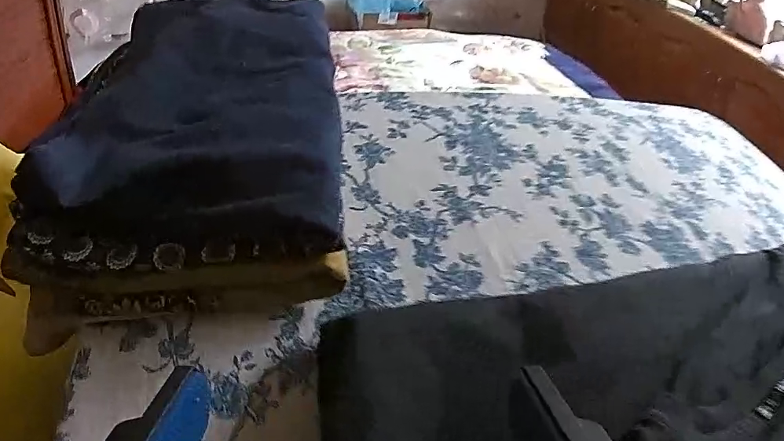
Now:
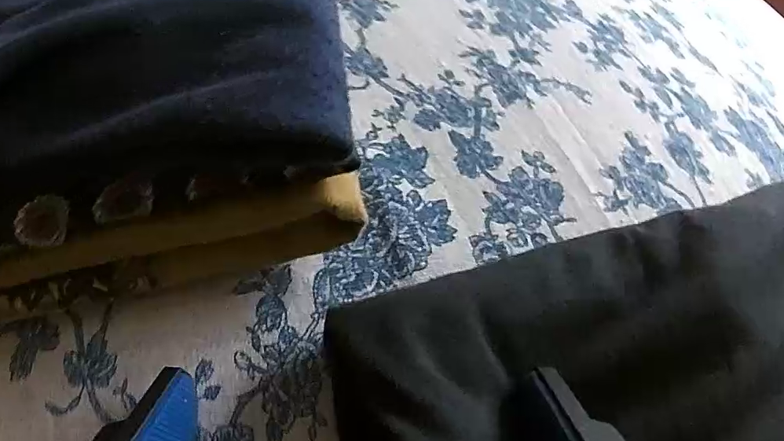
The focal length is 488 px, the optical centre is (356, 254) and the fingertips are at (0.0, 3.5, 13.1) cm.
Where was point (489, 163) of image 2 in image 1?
[436, 260]
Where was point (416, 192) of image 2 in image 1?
[385, 273]
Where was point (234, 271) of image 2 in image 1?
[268, 304]
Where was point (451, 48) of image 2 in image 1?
[427, 184]
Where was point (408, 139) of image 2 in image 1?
[385, 243]
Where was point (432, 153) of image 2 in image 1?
[399, 252]
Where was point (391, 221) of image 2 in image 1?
[366, 288]
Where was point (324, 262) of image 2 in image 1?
[323, 306]
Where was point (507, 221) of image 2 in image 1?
[440, 293]
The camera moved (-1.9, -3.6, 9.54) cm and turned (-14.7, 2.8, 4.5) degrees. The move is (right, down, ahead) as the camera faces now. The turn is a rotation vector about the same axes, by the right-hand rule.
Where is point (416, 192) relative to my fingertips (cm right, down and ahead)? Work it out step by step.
In image 1: (385, 273)
Lens distortion: small
Without the rotation = (385, 273) rotated by (14.7, -2.8, -4.5) degrees = (358, 145)
Parallax in x = 358 − 416 = -58 px
Pixels from centre = 358 − 356 = 2 px
Depth = (focal length × move right − pixels from centre × move ahead) / parallax = (488 × (-1.9) − 2 × 9.54) / (-58) = (-927.2 − 19.08) / (-58) = -946.28 / (-58) = 16.3 cm
Right of the camera = (x − centre x) × depth / focal length = (416 − 356) × 16.3 / 488 = 2.0 cm
Down from the camera = (y − centre y) × depth / focal length = (192 − 254) × 16.3 / 488 = -2.1 cm
Offset = (right, down, depth) − fingertips = (2.0, -2.1, 16.3) − (0.0, 3.5, 13.1) = (2.0, -5.6, 3.2) cm
Would the fingertips close on that exact spot? no
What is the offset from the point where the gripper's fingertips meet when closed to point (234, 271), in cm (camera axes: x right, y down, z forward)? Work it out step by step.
In image 1: (268, 304)
Lens distortion: small
Without the rotation = (268, 304) rotated by (14.7, -2.8, -4.5) degrees = (242, 186)
Parallax in y = 186 − 271 = -85 px
Pixels from centre = 186 − 254 = -68 px
Depth = (focal length × move down − pixels from centre × move ahead) / parallax = (488 × (-3.6) − (-68) × 9.54) / (-85) = (-1756.8 − (-648.72)) / (-85) = -1108.08 / (-85) = 13.0 cm
Right of the camera = (x − centre x) × depth / focal length = (234 − 356) × 13.0 / 488 = -3.2 cm
Down from the camera = (y − centre y) × depth / focal length = (271 − 254) × 13.0 / 488 = 0.5 cm
Offset = (right, down, depth) − fingertips = (-3.2, 0.5, 13.0) − (0.0, 3.5, 13.1) = (-3.2, -3.0, -0.1) cm
Would the fingertips close on that exact spot? no
